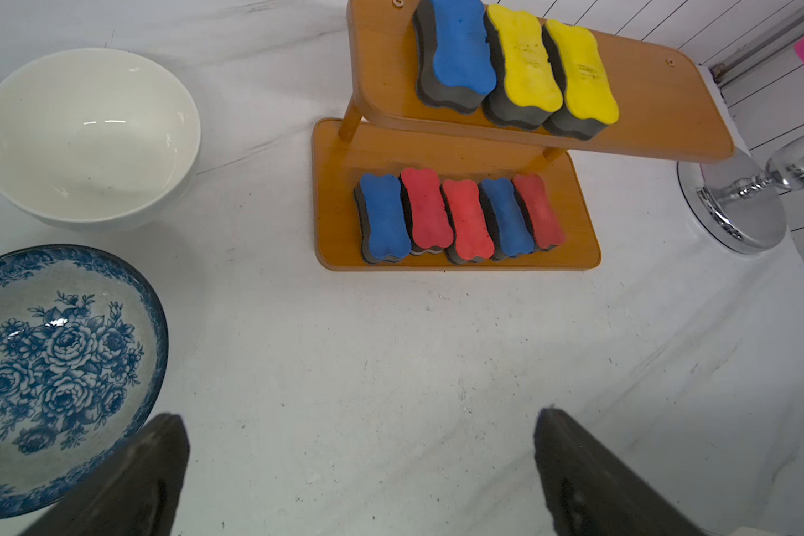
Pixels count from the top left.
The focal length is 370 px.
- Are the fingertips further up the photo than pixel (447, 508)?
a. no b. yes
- b. yes
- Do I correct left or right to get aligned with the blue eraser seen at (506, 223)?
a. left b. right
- b. right
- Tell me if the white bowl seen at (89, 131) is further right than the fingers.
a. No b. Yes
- a. No
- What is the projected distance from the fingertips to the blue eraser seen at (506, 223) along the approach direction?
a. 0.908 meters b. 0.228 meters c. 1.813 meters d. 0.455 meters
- b. 0.228 meters
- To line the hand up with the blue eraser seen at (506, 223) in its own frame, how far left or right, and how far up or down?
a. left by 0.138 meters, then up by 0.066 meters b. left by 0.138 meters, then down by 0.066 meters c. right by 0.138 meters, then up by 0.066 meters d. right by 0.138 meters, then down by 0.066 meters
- d. right by 0.138 meters, then down by 0.066 meters
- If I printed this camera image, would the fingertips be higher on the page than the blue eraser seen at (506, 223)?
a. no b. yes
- a. no
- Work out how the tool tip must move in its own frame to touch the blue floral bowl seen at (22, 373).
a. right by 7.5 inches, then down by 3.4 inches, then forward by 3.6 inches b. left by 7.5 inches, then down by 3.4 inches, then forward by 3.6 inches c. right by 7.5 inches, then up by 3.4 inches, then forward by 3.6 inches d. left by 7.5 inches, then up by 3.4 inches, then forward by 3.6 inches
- b. left by 7.5 inches, then down by 3.4 inches, then forward by 3.6 inches
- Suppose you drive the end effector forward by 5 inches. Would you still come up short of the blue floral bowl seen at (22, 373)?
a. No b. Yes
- a. No
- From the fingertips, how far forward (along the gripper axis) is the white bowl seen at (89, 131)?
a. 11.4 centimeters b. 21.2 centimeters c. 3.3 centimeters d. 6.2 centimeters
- b. 21.2 centimeters
